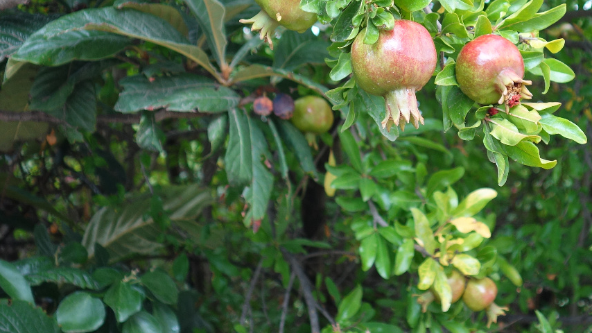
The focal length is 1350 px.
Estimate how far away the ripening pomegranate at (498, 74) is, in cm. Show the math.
Edges: (457, 82), (531, 82)
Physical size ≈ 7.0 cm
Size in the image = 531 - 457 = 74 px
Depth = focal length · physical size / size in the image = 1350 · 7.0 / 74 = 127.7 cm
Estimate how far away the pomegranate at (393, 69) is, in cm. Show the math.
Edges: (397, 19), (397, 125)
Physical size ≈ 9.9 cm
Size in the image = 125 - 19 = 106 px
Depth = focal length · physical size / size in the image = 1350 · 9.9 / 106 = 126.1 cm
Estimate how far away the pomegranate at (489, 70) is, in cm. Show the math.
Edges: (457, 82), (530, 82)
Physical size ≈ 7.0 cm
Size in the image = 530 - 457 = 73 px
Depth = focal length · physical size / size in the image = 1350 · 7.0 / 73 = 129.5 cm
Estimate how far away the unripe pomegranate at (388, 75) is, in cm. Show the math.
Edges: (396, 19), (396, 125)
Physical size ≈ 9.9 cm
Size in the image = 125 - 19 = 106 px
Depth = focal length · physical size / size in the image = 1350 · 9.9 / 106 = 126.1 cm
